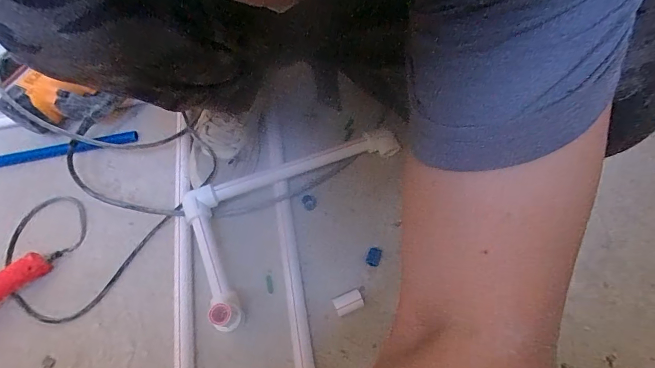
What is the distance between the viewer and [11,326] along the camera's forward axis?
539 mm

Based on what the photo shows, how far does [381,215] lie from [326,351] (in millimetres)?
221

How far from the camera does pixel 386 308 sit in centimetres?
50.9

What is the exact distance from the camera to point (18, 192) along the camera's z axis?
2.141ft

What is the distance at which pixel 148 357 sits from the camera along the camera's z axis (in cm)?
51.0

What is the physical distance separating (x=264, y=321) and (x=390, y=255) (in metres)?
0.21

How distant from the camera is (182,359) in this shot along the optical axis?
1.579 feet

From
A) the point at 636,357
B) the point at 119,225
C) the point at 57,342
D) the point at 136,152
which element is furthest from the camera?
the point at 136,152

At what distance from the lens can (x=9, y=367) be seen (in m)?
0.51

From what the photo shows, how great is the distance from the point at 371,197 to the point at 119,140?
492 mm

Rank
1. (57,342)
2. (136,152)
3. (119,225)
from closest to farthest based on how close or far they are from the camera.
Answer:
(57,342) → (119,225) → (136,152)

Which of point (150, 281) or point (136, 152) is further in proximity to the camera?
point (136, 152)

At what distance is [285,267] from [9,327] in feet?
1.38

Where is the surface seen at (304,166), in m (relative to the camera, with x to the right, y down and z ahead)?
(-0.038, -0.030, 0.609)

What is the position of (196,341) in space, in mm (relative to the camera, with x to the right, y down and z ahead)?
(-183, 221, 504)

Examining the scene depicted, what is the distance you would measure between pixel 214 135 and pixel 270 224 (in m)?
0.18

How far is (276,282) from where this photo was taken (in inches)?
21.16

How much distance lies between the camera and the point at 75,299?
21.78 inches

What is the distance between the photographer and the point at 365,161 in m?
0.62

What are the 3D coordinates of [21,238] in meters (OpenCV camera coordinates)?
(-0.512, 0.091, 0.602)

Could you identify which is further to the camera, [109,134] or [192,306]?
[109,134]

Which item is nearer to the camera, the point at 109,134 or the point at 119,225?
the point at 119,225

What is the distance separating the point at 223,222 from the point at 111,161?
28.6 cm
